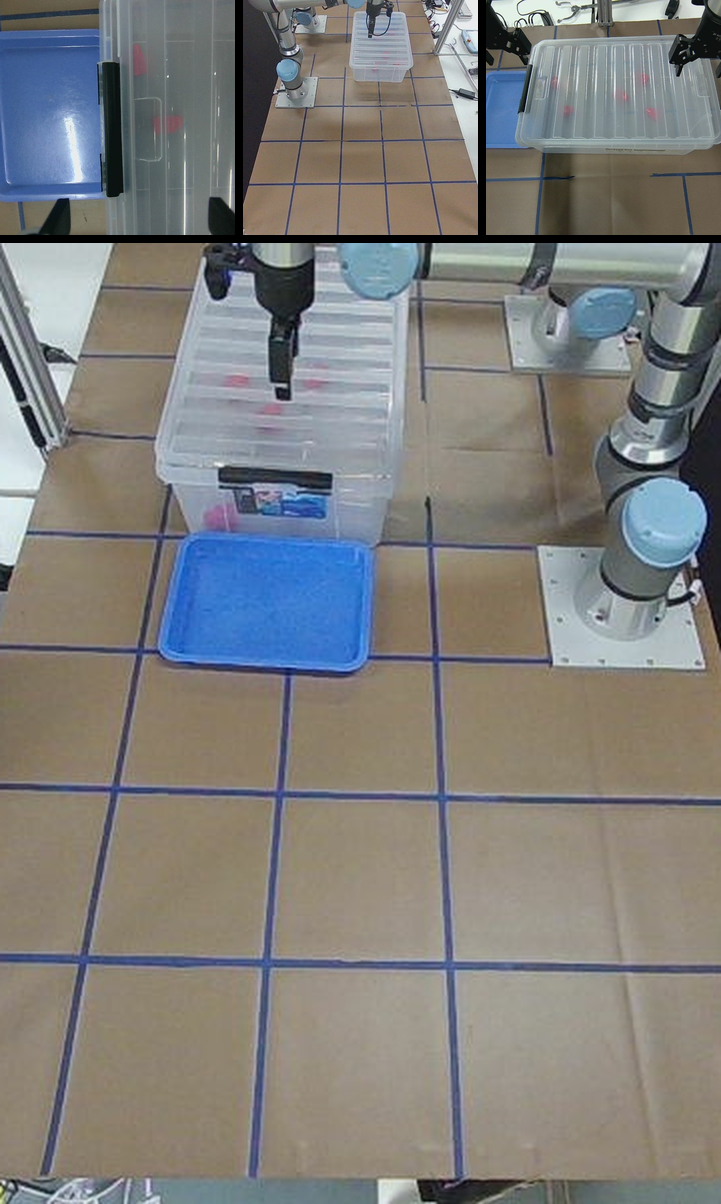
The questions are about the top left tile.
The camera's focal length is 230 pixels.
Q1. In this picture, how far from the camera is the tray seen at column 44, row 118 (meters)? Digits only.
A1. 0.468

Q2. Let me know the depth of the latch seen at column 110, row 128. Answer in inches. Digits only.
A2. 11.6

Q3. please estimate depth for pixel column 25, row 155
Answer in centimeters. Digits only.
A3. 47.6

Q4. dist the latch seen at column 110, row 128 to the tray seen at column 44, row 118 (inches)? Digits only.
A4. 8.8

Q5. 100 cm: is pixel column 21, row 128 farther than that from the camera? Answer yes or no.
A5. No

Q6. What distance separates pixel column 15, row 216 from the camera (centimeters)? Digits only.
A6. 49.3

